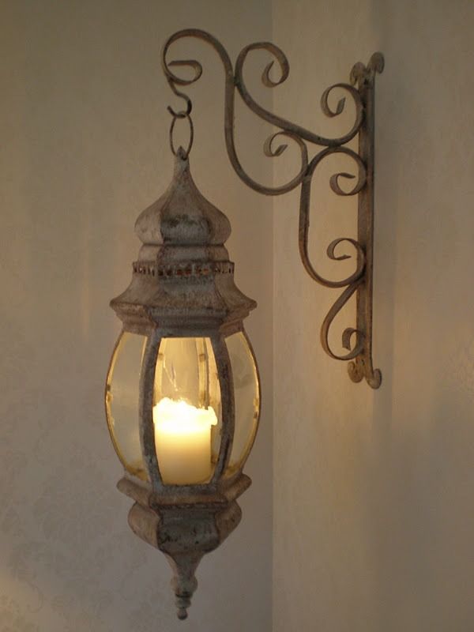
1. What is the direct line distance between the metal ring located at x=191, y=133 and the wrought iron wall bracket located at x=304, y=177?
0.5 feet
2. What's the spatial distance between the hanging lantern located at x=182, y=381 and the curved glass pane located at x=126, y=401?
0.2 feet
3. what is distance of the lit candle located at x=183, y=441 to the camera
4.0 feet
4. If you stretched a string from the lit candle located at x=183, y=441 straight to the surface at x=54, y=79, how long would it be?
2.0 feet
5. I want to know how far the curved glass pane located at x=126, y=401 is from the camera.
4.1 feet
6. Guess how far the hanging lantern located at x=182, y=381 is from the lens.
4.0 feet
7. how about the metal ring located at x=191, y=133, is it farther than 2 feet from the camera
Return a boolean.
True
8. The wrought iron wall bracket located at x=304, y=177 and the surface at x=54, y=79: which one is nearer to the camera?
The wrought iron wall bracket located at x=304, y=177
